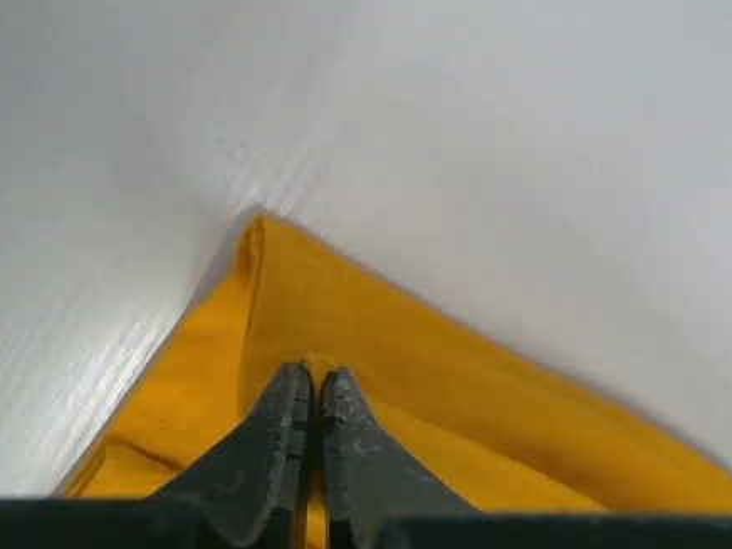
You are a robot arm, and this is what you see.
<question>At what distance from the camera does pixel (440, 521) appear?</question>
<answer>I'd say 0.034 m.</answer>
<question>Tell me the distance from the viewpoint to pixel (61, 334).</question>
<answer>Close to 0.200 m.</answer>
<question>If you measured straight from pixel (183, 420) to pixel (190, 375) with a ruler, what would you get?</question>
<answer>About 0.014 m, straight-line.</answer>
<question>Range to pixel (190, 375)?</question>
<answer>It's about 0.210 m away.</answer>
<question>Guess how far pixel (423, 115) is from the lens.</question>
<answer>Roughly 0.218 m.</answer>
